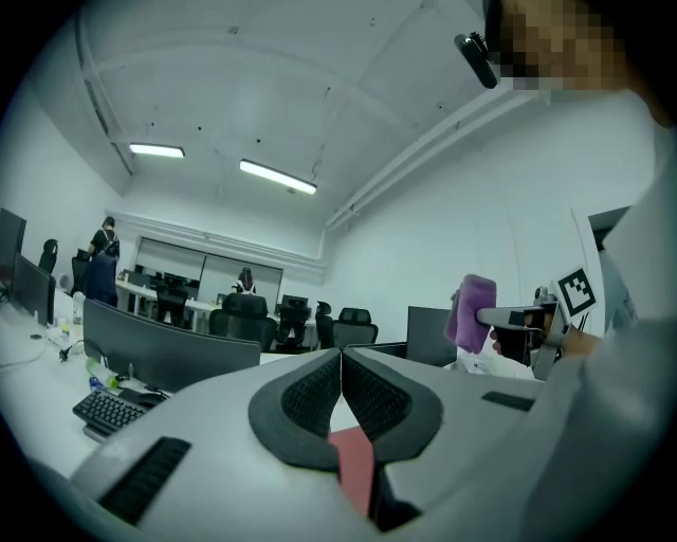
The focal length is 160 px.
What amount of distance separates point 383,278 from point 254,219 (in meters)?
2.747

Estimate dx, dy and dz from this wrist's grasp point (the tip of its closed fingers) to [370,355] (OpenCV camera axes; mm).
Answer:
(11, 0, -16)

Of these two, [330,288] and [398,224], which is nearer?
[398,224]

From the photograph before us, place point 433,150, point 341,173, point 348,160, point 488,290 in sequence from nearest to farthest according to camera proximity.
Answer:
1. point 488,290
2. point 433,150
3. point 348,160
4. point 341,173

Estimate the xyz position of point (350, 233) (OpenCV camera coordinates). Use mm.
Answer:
(216, -785, 3259)

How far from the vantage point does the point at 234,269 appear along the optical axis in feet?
10.206

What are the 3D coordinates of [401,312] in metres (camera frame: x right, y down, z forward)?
(0.711, 0.487, 1.756)

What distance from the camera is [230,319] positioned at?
1.050 m

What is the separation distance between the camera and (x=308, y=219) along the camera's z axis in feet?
11.341

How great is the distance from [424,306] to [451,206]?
108.2cm

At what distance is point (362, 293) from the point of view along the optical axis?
2504mm

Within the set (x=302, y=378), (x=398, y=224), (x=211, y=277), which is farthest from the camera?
(x=211, y=277)

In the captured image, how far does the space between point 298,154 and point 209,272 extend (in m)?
2.953

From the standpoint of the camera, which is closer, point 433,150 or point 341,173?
point 433,150

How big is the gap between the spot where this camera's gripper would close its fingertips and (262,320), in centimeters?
124.7

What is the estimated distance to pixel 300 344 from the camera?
9.046ft

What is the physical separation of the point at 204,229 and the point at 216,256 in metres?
0.808

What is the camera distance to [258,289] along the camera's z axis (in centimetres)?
332.6

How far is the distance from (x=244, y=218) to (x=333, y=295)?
243.9 cm

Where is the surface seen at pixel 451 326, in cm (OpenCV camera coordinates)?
(19.7, 9.9, 24.2)

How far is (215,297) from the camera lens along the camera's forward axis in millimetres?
2847

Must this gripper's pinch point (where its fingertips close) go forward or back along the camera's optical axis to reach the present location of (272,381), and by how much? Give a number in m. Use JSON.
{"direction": "back", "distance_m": 0.048}

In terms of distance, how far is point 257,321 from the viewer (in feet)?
3.698

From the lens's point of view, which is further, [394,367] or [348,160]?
[348,160]

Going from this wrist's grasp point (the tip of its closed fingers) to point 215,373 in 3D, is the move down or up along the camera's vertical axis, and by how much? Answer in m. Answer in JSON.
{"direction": "down", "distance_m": 0.301}

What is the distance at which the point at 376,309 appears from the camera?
214.6cm

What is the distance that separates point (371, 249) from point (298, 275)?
1.937 metres
